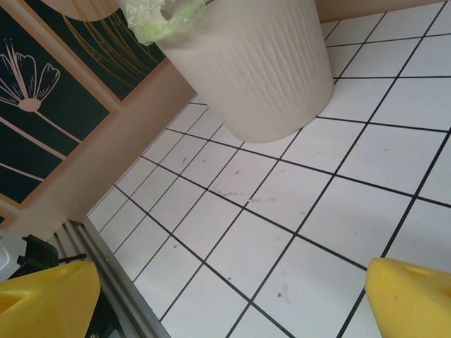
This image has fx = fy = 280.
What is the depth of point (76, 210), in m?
0.733
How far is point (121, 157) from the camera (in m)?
0.776
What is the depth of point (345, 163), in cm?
38.4
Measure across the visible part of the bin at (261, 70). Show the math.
Physical size ~ 21.6 cm
Edges: (205, 102), (319, 19)
Apparent size = sqrt((319 - 205)**2 + (102 - 19)**2) = 141 px
